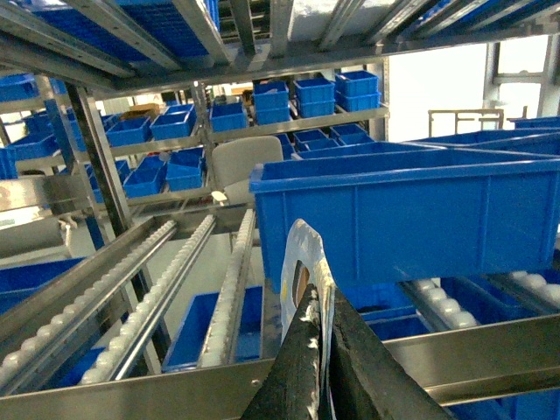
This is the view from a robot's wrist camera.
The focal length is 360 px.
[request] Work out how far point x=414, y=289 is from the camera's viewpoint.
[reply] About 56.2cm.
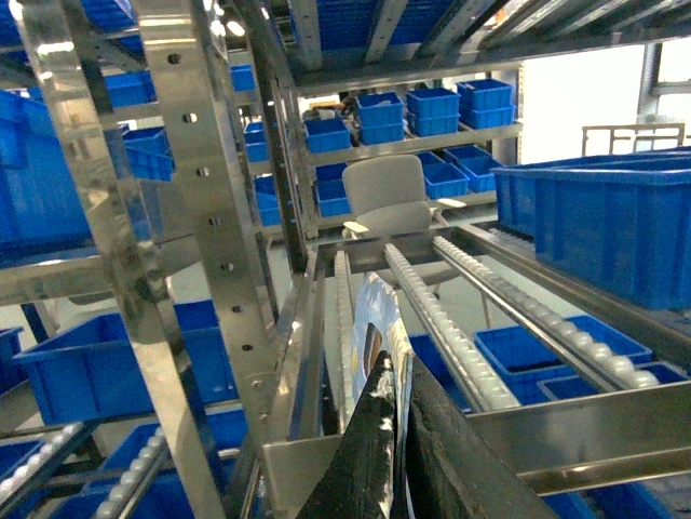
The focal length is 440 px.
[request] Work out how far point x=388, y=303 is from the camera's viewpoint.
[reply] About 11.3cm.
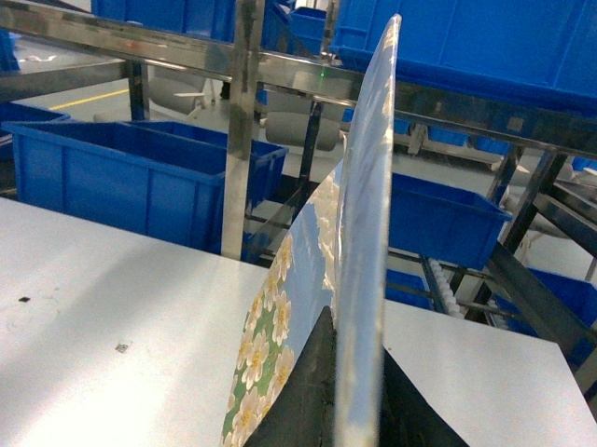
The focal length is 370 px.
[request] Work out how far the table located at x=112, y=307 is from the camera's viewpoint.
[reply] About 53.5cm.
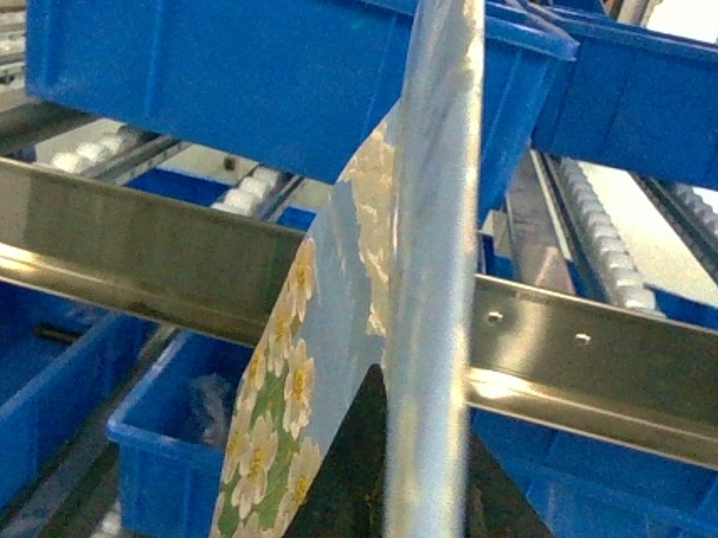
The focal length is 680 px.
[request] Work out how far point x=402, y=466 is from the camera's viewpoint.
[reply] About 7.7cm.
